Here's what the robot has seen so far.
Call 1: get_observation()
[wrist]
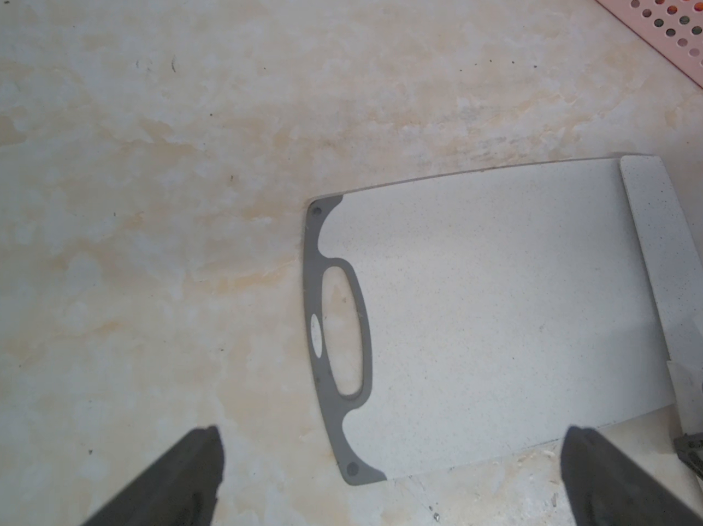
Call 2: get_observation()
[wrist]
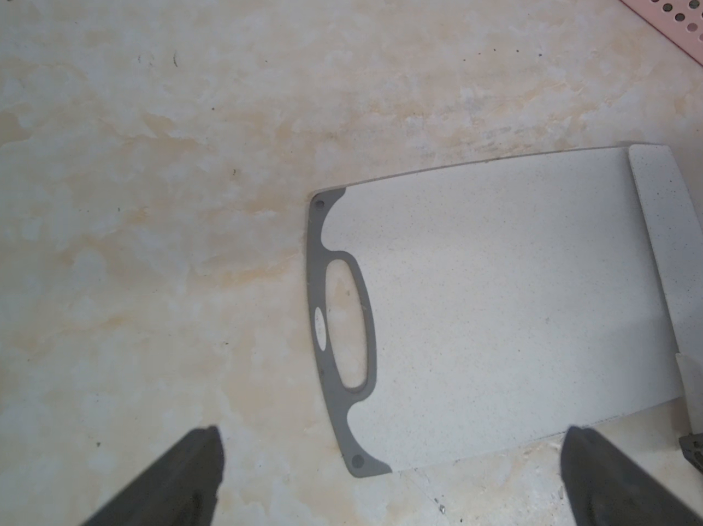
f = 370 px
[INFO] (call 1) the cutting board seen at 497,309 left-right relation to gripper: right
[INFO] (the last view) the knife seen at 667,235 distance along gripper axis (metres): 0.213
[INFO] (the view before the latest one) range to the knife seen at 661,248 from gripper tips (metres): 0.339
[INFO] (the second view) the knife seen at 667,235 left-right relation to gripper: right
